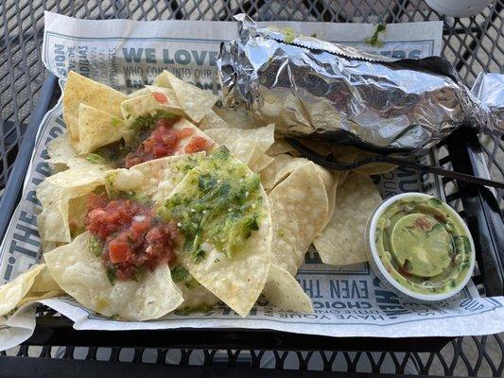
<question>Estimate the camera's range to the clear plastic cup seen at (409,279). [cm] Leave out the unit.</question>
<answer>49.2</answer>
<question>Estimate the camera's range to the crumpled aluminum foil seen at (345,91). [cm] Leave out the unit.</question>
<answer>51.3</answer>
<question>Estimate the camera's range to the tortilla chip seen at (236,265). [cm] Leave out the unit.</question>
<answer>46.5</answer>
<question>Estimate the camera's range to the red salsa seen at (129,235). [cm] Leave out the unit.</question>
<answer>48.6</answer>
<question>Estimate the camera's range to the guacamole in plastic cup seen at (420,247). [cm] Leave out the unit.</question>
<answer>49.4</answer>
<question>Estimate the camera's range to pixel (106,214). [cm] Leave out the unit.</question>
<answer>49.7</answer>
